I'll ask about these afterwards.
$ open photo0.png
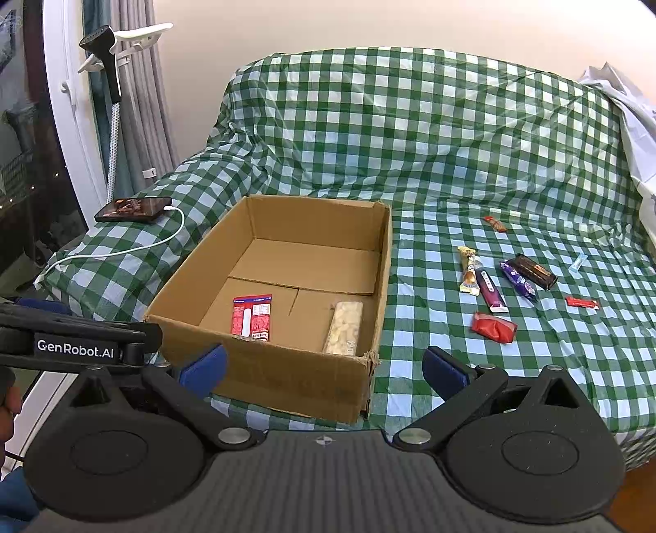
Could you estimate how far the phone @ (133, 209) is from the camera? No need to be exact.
Somewhere near 473 mm.

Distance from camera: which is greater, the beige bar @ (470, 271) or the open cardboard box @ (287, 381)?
The farther one is the beige bar.

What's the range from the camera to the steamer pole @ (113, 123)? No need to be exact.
Depth: 661 mm.

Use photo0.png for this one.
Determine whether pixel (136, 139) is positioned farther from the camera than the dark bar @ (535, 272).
Yes.

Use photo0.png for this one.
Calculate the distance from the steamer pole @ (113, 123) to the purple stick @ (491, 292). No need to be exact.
Close to 1050 mm.

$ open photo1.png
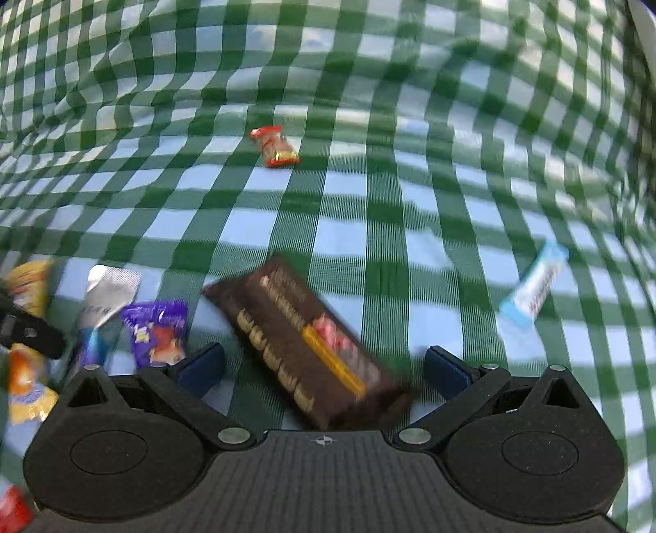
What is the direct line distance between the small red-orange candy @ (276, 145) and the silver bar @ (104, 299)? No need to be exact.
Approximately 187 mm.

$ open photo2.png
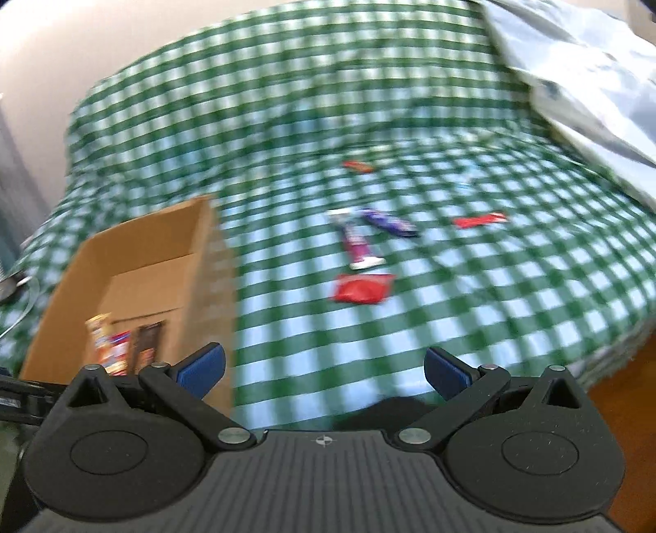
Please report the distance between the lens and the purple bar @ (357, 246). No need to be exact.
477 mm.

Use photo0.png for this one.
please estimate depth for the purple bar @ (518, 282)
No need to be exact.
Somewhere near 506 mm.

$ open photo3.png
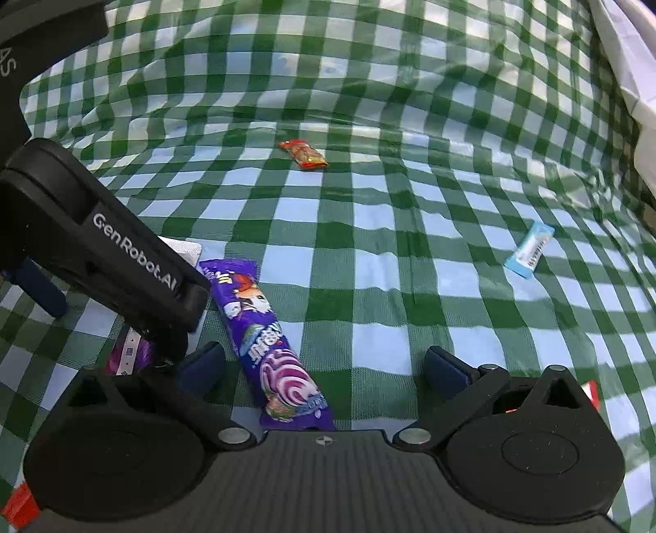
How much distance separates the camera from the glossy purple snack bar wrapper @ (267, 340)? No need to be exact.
The camera is 137 mm from the glossy purple snack bar wrapper @ (267, 340).

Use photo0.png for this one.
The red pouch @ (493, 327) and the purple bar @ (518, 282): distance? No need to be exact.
The distance is about 145 mm.

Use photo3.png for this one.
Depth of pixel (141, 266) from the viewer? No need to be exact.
Depth: 87 mm.

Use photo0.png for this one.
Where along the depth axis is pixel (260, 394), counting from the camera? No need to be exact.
It's 352 mm away.

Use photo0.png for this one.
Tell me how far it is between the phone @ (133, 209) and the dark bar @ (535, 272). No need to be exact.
~790 mm

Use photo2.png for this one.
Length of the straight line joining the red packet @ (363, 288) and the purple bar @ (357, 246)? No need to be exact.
~92 mm

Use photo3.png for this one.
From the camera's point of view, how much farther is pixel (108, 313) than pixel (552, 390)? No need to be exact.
88 mm.

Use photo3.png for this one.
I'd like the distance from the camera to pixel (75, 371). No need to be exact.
Depth: 127 mm.

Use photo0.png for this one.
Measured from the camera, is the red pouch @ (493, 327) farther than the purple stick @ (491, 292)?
No.

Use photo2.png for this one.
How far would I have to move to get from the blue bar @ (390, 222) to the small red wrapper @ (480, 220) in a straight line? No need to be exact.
That's roughly 159 mm.

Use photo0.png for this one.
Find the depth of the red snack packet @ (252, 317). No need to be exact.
The depth is 445 mm.

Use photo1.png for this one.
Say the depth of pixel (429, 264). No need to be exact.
Roughly 181 mm.

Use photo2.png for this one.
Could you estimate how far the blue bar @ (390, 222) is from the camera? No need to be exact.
492 mm from the camera.

